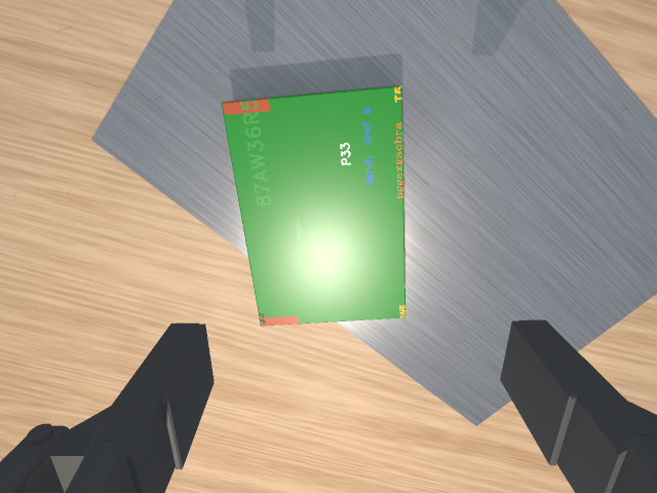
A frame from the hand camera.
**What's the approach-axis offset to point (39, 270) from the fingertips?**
20 cm from the fingertips.

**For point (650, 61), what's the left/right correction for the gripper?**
Should be 21 cm right.

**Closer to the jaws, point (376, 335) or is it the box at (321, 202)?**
Go with the box.

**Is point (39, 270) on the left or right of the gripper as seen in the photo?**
Left, that's it.

